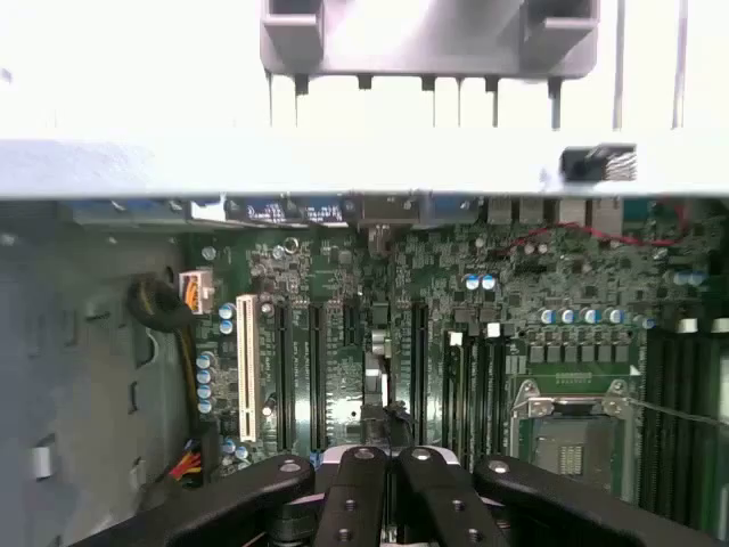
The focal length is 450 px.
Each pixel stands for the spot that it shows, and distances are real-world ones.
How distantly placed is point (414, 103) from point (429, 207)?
15.0 cm

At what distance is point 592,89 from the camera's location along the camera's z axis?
0.923 ft

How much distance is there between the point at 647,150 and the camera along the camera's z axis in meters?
0.117

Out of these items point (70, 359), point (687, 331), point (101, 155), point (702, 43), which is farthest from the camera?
point (702, 43)

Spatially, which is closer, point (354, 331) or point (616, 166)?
point (616, 166)

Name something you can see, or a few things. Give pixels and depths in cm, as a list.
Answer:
- CPU socket (568, 417): 27.4 cm

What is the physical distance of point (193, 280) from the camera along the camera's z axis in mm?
246

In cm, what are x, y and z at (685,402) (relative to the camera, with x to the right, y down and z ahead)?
(19.9, 7.7, 27.4)

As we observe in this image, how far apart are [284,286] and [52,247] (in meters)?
0.128

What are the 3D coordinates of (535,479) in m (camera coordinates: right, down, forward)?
(0.037, 0.043, 0.096)

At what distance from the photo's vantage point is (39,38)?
0.273 metres

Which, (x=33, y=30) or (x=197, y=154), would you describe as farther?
(x=33, y=30)

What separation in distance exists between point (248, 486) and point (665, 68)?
33.6cm

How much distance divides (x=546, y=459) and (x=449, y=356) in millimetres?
90

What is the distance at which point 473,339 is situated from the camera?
0.258m

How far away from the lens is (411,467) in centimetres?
10.4

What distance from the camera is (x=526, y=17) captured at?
26.0cm

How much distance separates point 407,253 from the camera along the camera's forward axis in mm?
269
